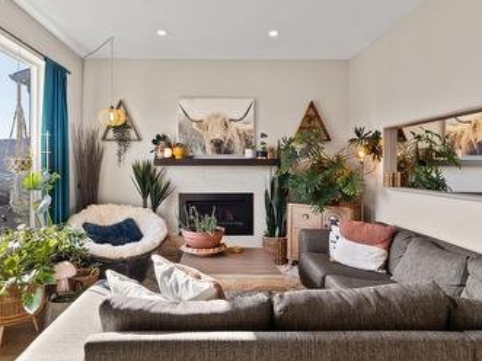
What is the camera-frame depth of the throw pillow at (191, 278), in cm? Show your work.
Opposite edges: (153, 271), (224, 297)
True span across the line of sight ≈ 36.7 cm
Apparent span = √((224 - 153)² + (297 - 271)²) = 76 px
Focal length ≈ 340 px
Depth = focal length · true span / apparent span = 340 · 36.7 / 76 = 164.2 cm
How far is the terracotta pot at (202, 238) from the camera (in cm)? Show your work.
Opposite edges: (182, 238), (224, 235)
True span across the line of sight ≈ 37.5 cm
Apparent span = √((224 - 182)² + (238 - 235)²) = 42 px
Depth = focal length · true span / apparent span = 340 · 37.5 / 42 = 303.6 cm
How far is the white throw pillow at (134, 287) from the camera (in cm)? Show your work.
Opposite edges: (105, 275), (165, 299)
True span across the line of sight ≈ 31.0 cm
Apparent span = √((165 - 105)² + (299 - 275)²) = 65 px
Depth = focal length · true span / apparent span = 340 · 31.0 / 65 = 162.2 cm
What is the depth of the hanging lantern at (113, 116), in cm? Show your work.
Opposite edges: (99, 116), (127, 116)
True span across the line of sight ≈ 33.6 cm
Apparent span = 127 - 99 = 28 px
Depth = focal length · true span / apparent span = 340 · 33.6 / 28 = 408.0 cm
